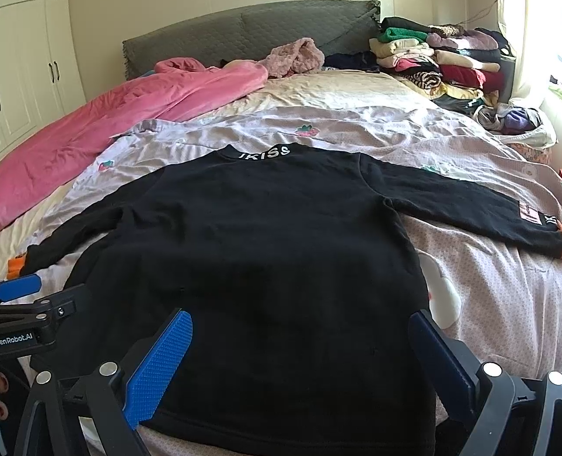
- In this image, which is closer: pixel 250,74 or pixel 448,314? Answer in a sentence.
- Looking at pixel 250,74 and pixel 448,314, what sits nearer the lens is pixel 448,314.
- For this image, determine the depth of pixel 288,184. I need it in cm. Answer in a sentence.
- The distance between the lens and pixel 288,184 is 39.3cm.
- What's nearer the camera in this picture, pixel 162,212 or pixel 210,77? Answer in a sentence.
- For pixel 162,212 versus pixel 210,77, closer to the camera is pixel 162,212.
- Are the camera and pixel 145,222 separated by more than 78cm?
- No.
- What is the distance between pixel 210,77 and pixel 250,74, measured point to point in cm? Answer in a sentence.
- A straight line from pixel 210,77 to pixel 250,74 would be 19.6cm long.
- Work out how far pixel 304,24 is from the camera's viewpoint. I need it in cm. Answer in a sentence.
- Pixel 304,24 appears at a camera distance of 162.6cm.
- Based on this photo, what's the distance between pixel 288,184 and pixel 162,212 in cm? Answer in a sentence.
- Measured point to point, pixel 288,184 and pixel 162,212 are 19.8cm apart.
